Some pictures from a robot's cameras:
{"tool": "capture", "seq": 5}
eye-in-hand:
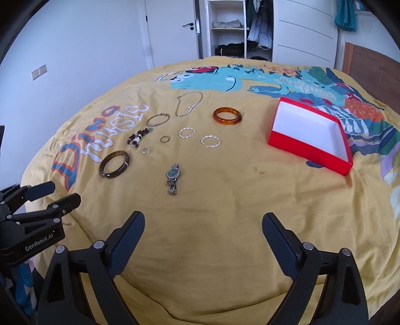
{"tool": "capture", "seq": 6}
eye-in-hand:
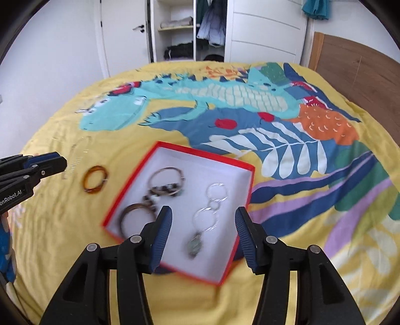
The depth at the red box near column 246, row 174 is 11.0 inches.
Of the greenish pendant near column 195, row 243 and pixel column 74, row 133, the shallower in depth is the greenish pendant near column 195, row 243.
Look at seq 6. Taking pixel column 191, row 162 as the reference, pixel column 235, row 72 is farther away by 16.0 inches.
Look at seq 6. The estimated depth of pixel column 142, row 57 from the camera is 56.4 inches.
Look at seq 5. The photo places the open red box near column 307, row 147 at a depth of 9.8 inches.
